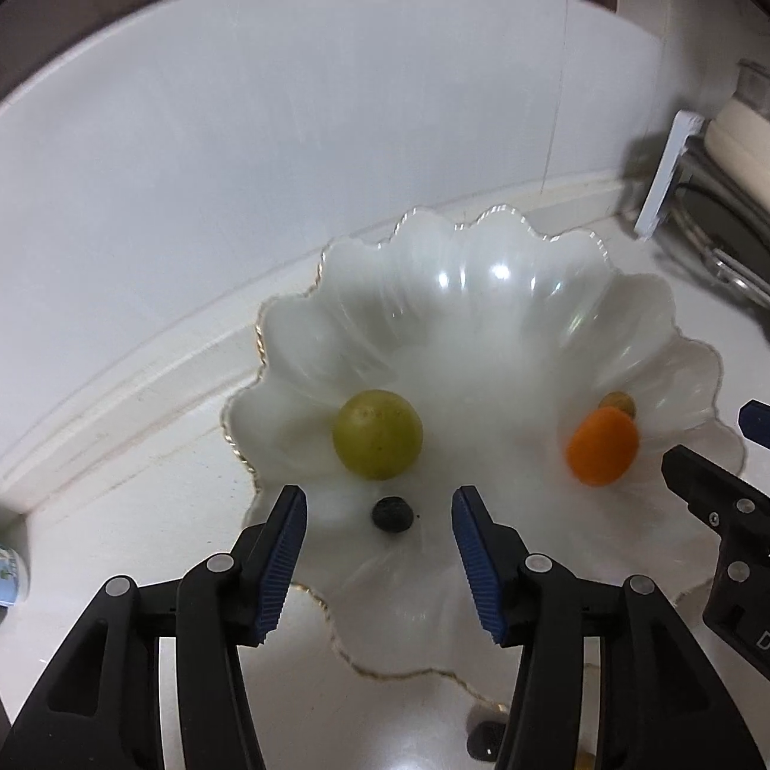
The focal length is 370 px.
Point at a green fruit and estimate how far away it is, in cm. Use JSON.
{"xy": [377, 430], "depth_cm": 17.8}
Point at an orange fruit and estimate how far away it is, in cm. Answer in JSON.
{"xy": [602, 449], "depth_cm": 17.6}
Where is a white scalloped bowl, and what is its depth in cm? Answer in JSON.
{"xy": [503, 329], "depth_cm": 24.5}
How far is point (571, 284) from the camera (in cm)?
22.2
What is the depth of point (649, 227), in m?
0.280
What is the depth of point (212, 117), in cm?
12.3
